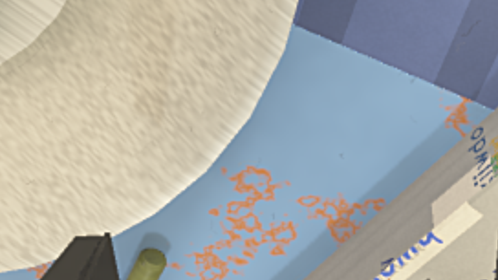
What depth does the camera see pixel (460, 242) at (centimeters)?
15.7 cm
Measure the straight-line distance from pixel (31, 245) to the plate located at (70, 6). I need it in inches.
2.2 in
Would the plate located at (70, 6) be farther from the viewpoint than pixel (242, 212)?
No
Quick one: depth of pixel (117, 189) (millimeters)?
167 mm
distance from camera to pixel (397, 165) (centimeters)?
17.5 cm
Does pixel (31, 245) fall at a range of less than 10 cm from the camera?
No
